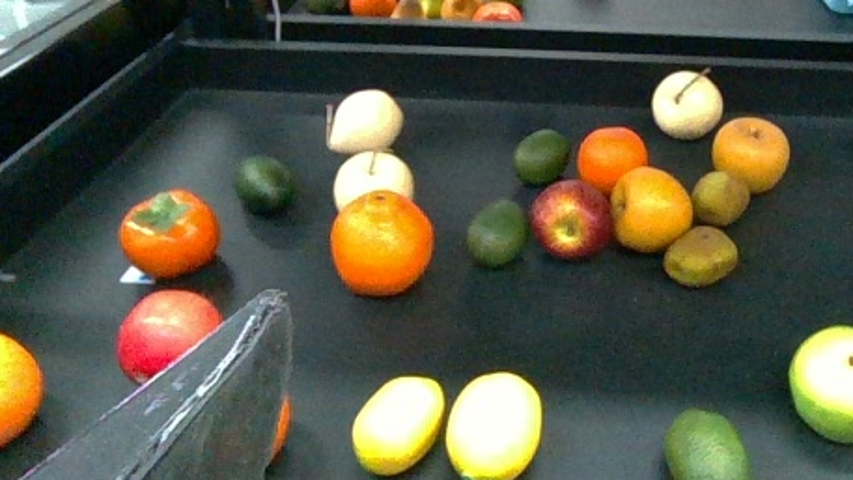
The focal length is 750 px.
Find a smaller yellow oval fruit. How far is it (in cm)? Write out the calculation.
Position in the image: (398, 424)
Opposite edges: (359, 464), (440, 384)
Size in pixels = √((440 - 359)² + (464 - 384)²) = 114 px
True size ≈ 8.2 cm
Distance = focal length × true size / size in pixels = 750 × 8.2 / 114 = 53.9 cm
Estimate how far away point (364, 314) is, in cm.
69.3
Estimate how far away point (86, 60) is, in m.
0.973
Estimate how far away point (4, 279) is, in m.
0.724
